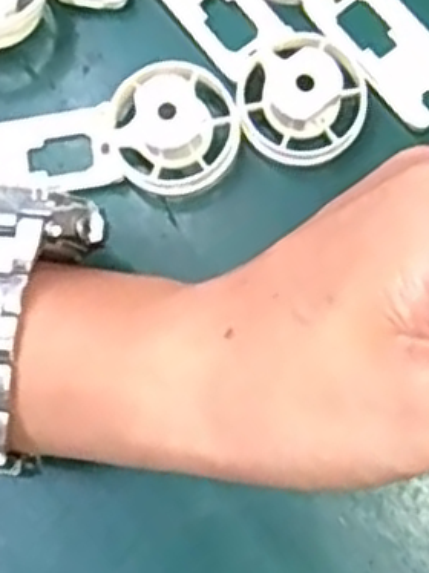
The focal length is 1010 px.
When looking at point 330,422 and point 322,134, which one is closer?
point 330,422

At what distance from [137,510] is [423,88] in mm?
155

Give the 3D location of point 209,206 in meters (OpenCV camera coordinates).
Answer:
(-0.002, -0.026, 0.319)

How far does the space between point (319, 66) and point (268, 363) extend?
0.102m

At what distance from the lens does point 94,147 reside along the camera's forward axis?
31.7 cm

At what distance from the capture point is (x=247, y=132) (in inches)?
12.08

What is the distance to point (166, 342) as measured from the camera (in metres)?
0.246

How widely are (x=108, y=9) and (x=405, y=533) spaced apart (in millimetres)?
189

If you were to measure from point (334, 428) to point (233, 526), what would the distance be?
0.273ft

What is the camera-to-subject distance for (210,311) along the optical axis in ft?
0.811

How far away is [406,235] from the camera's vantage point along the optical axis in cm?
22.7

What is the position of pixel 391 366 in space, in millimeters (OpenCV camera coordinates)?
(39, 17, 221)

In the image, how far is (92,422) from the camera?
0.811ft

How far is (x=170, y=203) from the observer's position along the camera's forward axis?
0.318 meters

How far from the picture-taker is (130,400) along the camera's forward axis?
245 mm

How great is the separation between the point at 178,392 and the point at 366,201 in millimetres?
64

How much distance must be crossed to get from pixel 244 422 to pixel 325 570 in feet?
0.265

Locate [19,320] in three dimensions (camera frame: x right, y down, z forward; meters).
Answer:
(-0.047, 0.008, 0.250)

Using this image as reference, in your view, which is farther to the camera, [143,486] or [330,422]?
[143,486]

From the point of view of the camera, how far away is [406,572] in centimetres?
29.1
